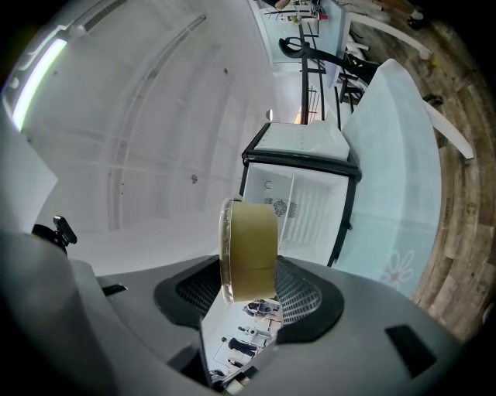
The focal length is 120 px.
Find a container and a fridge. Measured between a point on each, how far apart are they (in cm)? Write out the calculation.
Container: pixel (250, 250), depth ≈ 9.8 cm
Fridge: pixel (298, 202), depth ≈ 60.8 cm
Gap in the image plane ≈ 27.0 cm
Depth gap = 60.8 − 9.8 = 51.0 cm
Total distance = √(gap in the image plane² + depth gap²) = √(27.0² + 51.0²) = 57.7 cm
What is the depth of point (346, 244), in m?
0.351
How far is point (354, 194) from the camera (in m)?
0.362
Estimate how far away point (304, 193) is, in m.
0.596
